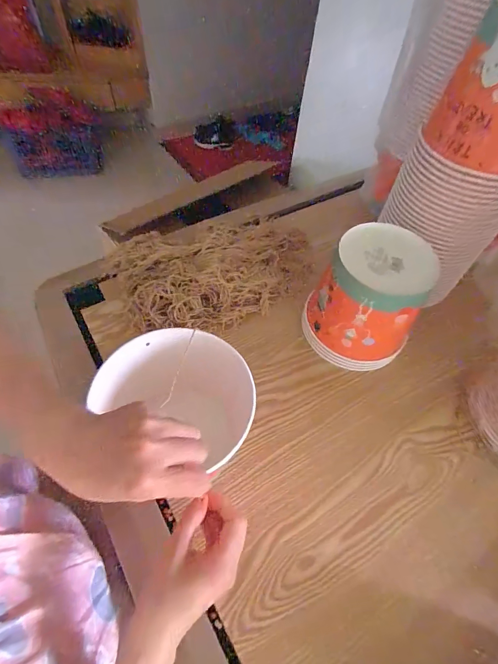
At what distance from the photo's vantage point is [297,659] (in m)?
0.34

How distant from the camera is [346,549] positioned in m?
0.39

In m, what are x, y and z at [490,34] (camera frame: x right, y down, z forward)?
(0.238, -0.293, 0.338)

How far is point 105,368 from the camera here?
0.36 meters

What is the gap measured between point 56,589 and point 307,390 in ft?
1.18

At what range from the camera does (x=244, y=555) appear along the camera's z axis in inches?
15.10

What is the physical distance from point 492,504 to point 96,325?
23.73 inches

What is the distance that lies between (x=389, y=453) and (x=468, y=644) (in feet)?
0.64

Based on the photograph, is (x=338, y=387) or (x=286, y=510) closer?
(x=286, y=510)

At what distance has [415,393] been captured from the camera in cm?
51.5

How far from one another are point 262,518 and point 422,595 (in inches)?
7.45

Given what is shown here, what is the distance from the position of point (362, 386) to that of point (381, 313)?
128 mm

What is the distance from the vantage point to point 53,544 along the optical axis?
33.1 centimetres

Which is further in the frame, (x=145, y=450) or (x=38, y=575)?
(x=38, y=575)

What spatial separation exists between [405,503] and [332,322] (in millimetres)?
246

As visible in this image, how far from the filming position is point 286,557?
0.39 metres

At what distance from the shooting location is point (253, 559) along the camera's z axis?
0.38m

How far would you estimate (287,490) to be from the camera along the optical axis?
0.42m

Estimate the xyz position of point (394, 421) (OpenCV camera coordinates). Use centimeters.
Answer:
(20.5, 12.6, 48.6)

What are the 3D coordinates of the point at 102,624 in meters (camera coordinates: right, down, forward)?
(-0.149, 0.297, 0.348)

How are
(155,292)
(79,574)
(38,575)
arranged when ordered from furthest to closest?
(155,292) > (79,574) > (38,575)

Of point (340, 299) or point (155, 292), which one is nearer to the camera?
point (340, 299)

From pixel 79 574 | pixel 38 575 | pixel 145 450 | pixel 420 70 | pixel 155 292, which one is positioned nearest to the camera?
pixel 145 450
